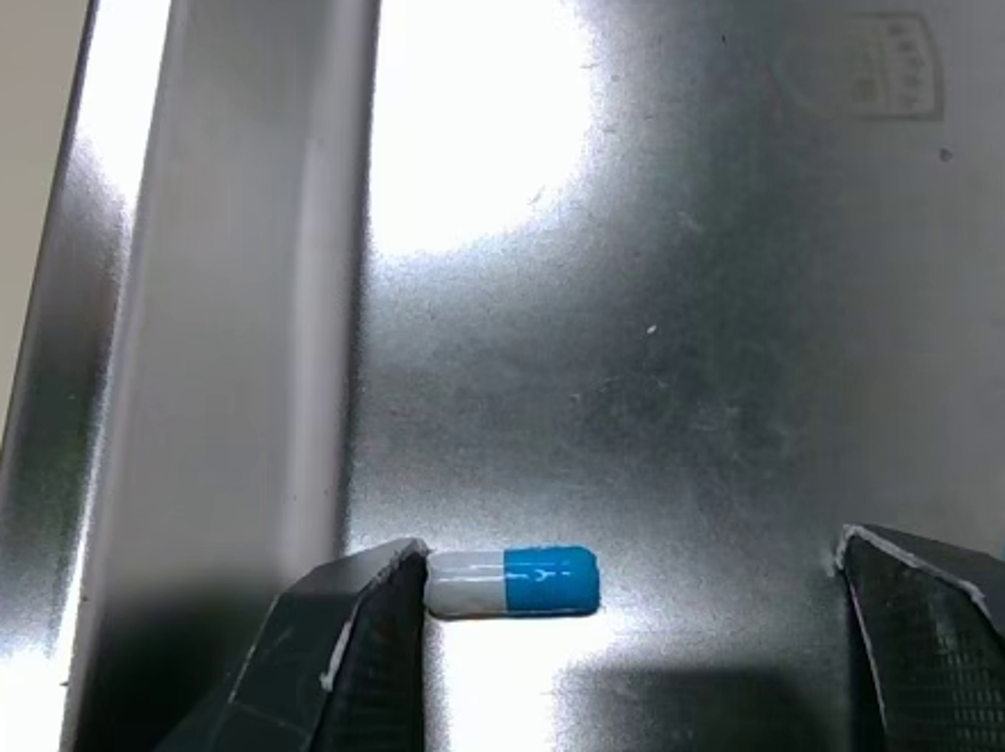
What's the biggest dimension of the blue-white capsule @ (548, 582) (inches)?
0.8in
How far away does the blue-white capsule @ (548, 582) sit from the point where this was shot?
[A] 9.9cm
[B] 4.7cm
[A] 9.9cm
